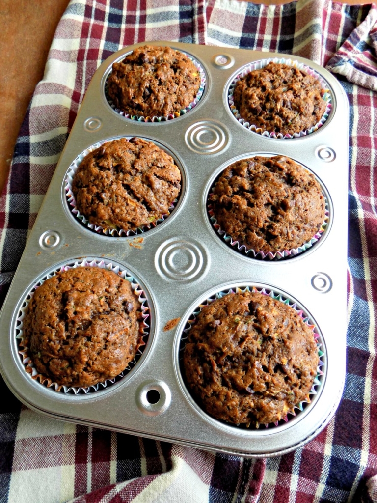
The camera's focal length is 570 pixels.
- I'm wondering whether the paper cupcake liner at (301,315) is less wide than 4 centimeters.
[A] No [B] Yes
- A
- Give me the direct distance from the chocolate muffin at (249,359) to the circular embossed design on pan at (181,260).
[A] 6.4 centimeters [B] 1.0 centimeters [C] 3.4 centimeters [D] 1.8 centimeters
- A
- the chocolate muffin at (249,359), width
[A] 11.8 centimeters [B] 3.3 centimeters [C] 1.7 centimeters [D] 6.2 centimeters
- D
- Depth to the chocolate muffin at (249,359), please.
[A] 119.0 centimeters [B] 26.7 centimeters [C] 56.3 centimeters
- B
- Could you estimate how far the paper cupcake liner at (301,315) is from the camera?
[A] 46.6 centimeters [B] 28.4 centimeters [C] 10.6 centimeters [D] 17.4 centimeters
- B
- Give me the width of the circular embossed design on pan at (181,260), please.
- 2.8 centimeters
